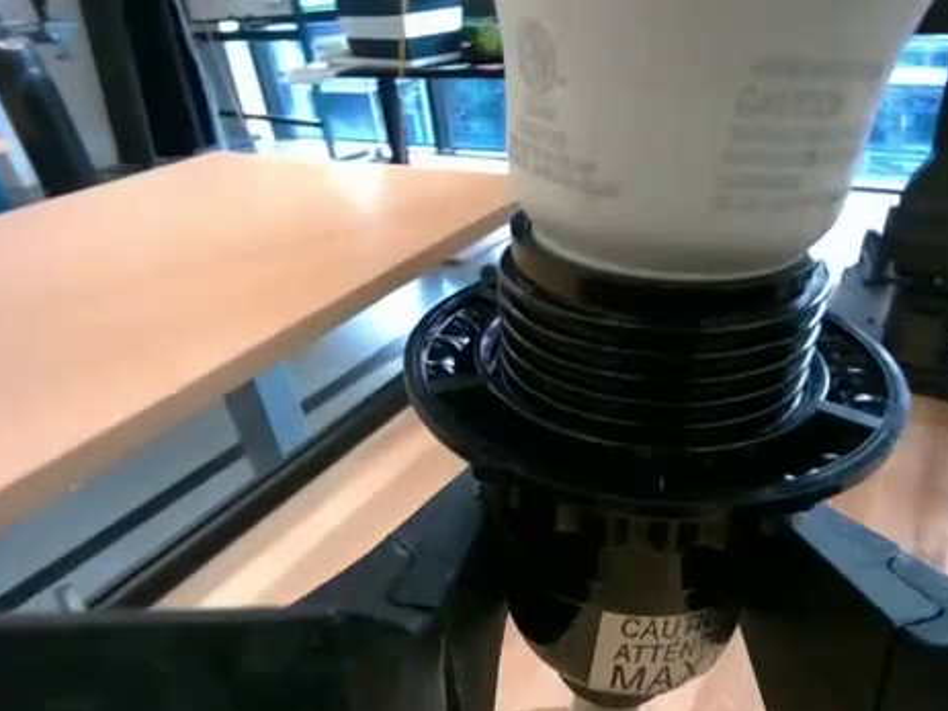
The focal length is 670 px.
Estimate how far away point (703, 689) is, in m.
0.353
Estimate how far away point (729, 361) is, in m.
0.069
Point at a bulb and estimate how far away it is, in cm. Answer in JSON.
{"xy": [693, 105], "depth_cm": 5.9}
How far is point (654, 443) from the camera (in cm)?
7.2
